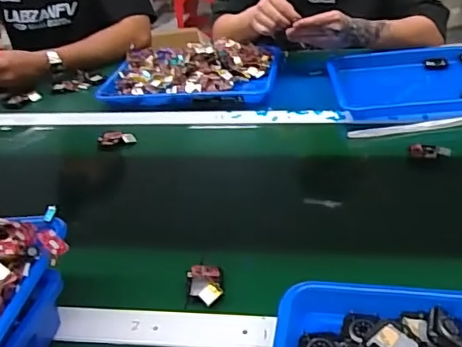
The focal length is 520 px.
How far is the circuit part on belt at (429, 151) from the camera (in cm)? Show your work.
Edge pixels: (408, 150), (451, 155)
Actual size ≈ 6.1 cm
Apparent size = √((451 - 408)² + (155 - 150)²) = 43 px
Distance from the camera = focal length · actual size / apparent size = 520 · 6.1 / 43 = 73.8 cm
